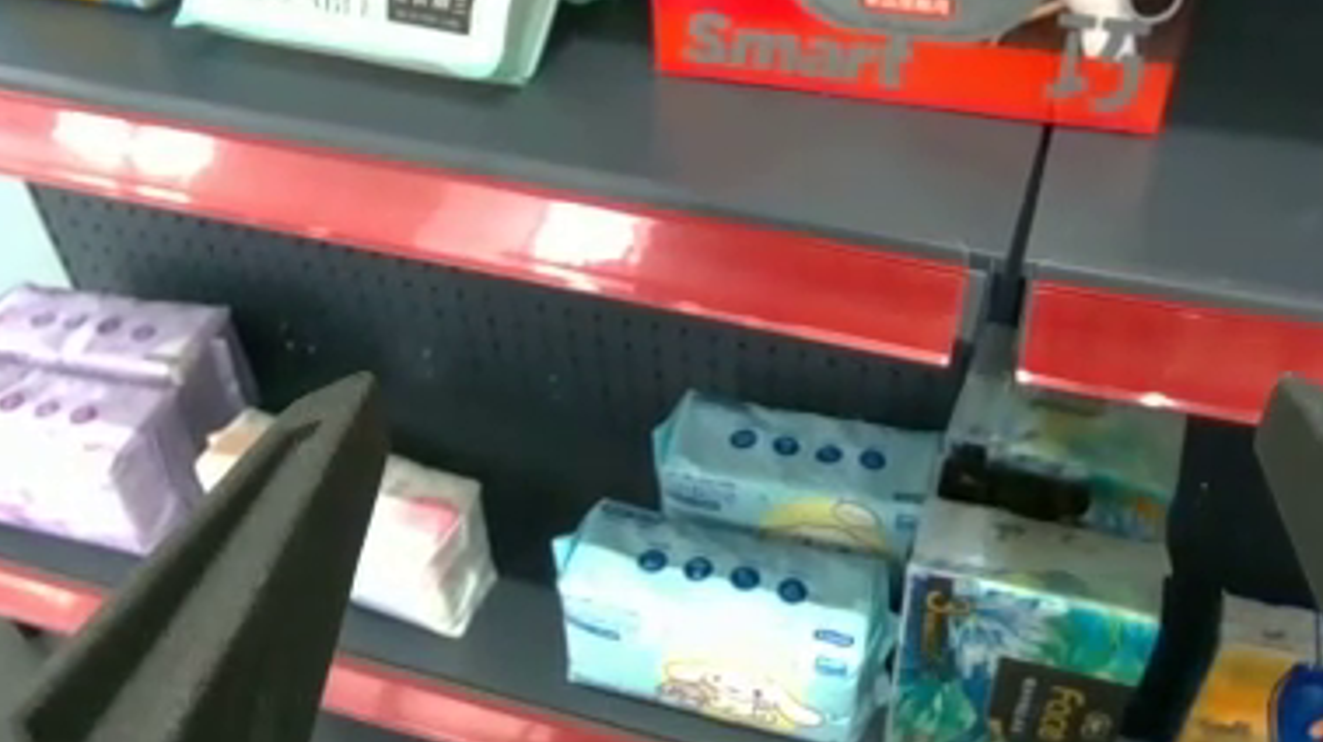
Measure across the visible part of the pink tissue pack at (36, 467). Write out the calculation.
True size ≈ 11.4 cm
Edges: (27, 527), (53, 368)
Apparent size = √((53 − 27)² + (527 − 368)²) = 161 px
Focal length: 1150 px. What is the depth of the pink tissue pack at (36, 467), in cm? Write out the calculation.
Distance = focal length × true size ÷ apparent size = 1150 × 11.4 ÷ 161 = 81.4 cm
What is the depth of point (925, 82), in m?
0.52
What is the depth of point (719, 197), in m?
0.46
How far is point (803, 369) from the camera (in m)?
0.81
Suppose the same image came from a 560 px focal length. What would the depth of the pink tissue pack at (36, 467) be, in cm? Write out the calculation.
Distance = focal length × true size ÷ apparent size = 560 × 11.4 ÷ 161 = 39.7 cm
